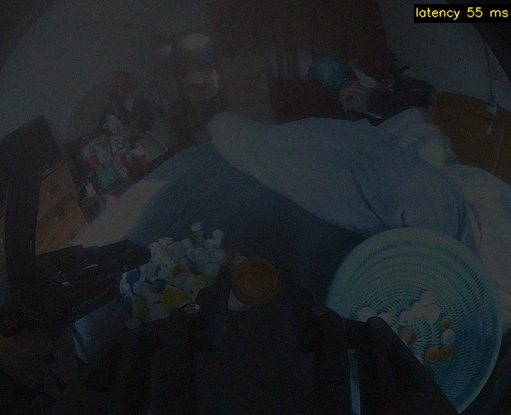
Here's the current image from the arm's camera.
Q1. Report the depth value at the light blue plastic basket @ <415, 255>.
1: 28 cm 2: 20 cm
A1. 1

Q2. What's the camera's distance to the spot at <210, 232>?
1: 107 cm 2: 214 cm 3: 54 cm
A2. 3

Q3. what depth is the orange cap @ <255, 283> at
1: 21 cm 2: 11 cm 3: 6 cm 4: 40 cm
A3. 2

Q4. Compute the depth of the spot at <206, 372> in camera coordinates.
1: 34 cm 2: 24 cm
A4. 2

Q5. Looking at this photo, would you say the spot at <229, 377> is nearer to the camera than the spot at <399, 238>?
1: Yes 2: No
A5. 1

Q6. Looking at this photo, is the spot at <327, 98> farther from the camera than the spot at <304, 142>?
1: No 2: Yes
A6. 2

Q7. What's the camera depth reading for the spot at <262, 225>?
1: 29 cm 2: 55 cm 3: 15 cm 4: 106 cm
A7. 2

